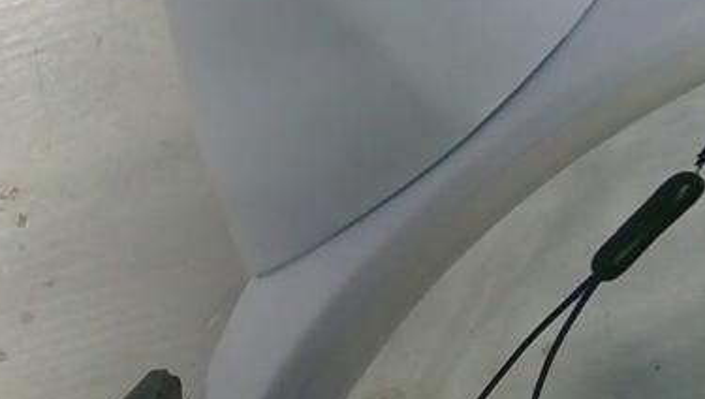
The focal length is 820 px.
Please report the distance between the lens and the white headband near <510, 81>. Use a full sentence.

The estimated depth of the white headband near <510, 81> from the camera is 7.8 cm.

Say the depth of the spot at pixel <643, 40>. Use a full sentence.

Seen from the camera, the spot at pixel <643, 40> lies at a depth of 7.8 cm.

Between the spot at pixel <401, 49> and the spot at pixel <608, 174>, how much farther out is the latter? Use a full sentence.

The difference in camera distance, the spot at pixel <608, 174> minus the spot at pixel <401, 49>, is 11.9 cm.

Which object lies further away from the lens, the spot at pixel <343, 255> or the spot at pixel <523, 296>? Use a full sentence.

Of the spot at pixel <343, 255> and the spot at pixel <523, 296>, the more remote from the camera is the spot at pixel <523, 296>.

How far is the spot at pixel <485, 200> from me, looking through this camera? Use a full sentence.

The distance from the camera to the spot at pixel <485, 200> is 7.8 cm.

